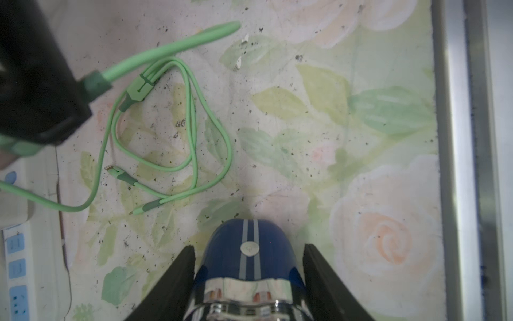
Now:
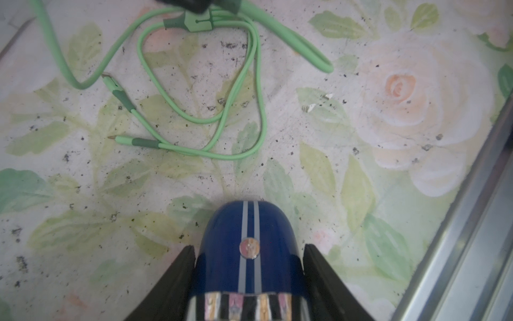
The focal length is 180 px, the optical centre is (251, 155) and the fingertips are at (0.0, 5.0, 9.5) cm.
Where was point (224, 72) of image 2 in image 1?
[166, 102]
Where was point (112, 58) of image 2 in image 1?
[103, 161]
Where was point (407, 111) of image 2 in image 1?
out of view
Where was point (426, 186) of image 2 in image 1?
[389, 19]
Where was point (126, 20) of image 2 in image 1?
[99, 130]
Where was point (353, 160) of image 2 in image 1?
[302, 67]
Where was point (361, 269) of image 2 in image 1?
[376, 149]
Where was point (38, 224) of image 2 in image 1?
[140, 295]
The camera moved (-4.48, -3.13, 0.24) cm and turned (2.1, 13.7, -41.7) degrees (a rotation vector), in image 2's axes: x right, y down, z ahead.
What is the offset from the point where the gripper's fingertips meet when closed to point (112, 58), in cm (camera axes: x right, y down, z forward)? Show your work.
Match in image 1: (103, 161)
Lens distortion: small
Without the rotation = (103, 161) rotated by (-2.1, -13.7, 41.7) degrees = (61, 27)
Parallax in x = 61 − 112 = -51 px
Pixels from centre = 61 − 251 = -190 px
Depth = (focal length × move right − pixels from centre × move ahead) / parallax = (180 × (-4.48) − (-190) × 0.24) / (-51) = (-806.4 − (-45.6)) / (-51) = -760.8 / (-51) = 14.9 cm
Right of the camera ≈ -11.5 cm
Down from the camera ≈ -7.5 cm
Offset = (right, down, depth) − fingertips = (-11.5, -7.5, 14.9) − (0.0, 5.0, 9.5) = (-11.5, -12.5, 5.4) cm
Would the fingertips close on that exact spot? no
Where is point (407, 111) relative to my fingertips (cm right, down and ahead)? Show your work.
Match in image 1: out of view, so can't triangulate
Estimated depth ≈ 15.6 cm
Right of the camera ≈ 13.5 cm
Down from the camera ≈ -3.5 cm
Offset = (right, down, depth) − fingertips = (13.5, -3.5, 15.6) − (0.0, 5.0, 9.5) = (13.5, -8.5, 6.1) cm
Would the fingertips close on that exact spot? no
